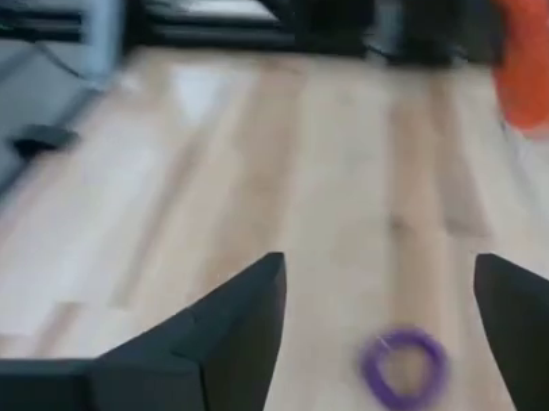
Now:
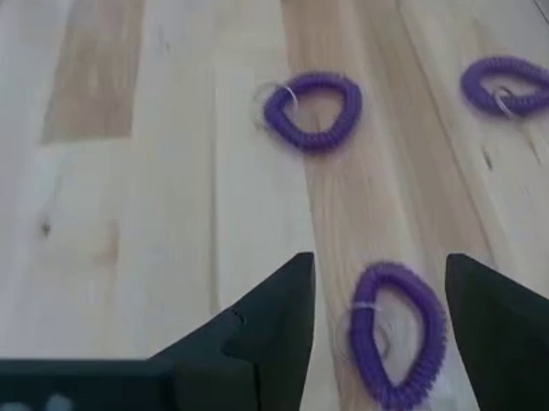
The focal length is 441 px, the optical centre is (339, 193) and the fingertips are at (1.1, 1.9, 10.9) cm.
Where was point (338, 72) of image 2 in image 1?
[431, 333]
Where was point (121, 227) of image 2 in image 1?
out of view
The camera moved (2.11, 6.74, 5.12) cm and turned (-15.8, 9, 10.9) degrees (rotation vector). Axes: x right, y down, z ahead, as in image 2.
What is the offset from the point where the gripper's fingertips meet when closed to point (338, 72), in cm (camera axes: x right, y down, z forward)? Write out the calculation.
In image 1: (431, 333)
Lens distortion: small
Without the rotation = (431, 333) rotated by (15.8, -9, -10.9) degrees = (370, 194)
Parallax in y = 194 - 72 = 122 px
Pixels from centre = 194 - 193 = 1 px
Depth = (focal length * move down - pixels from centre * move ahead) / parallax = (441 * 6.74 - 1 * 5.12) / 122 = (2972.34 - 5.12) / 122 = 2967.22 / 122 = 24.3 cm
Right of the camera = (x - centre x) * depth / focal length = (338 - 339) * 24.3 / 441 = -0.1 cm
Down from the camera = (y - centre y) * depth / focal length = (72 - 193) * 24.3 / 441 = -6.7 cm
From the fingertips = (right, down, depth) - fingertips = (-0.1, -6.7, 24.3) - (1.1, 1.9, 10.9) = (-1.2, -8.6, 13.4) cm
Would the fingertips close on that exact spot? no
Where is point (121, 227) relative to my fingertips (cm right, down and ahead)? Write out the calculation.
In image 1: out of view, so can't triangulate
Depth: about 19.6 cm
Right of the camera = (x - centre x) * depth / focal length = (121 - 339) * 19.6 / 441 = -9.7 cm
Down from the camera = (y - centre y) * depth / focal length = (227 - 193) * 19.6 / 441 = 1.5 cm
From the fingertips = (right, down, depth) - fingertips = (-9.7, 1.5, 19.6) - (1.1, 1.9, 10.9) = (-10.8, -0.4, 8.7) cm
Would the fingertips close on that exact spot? no
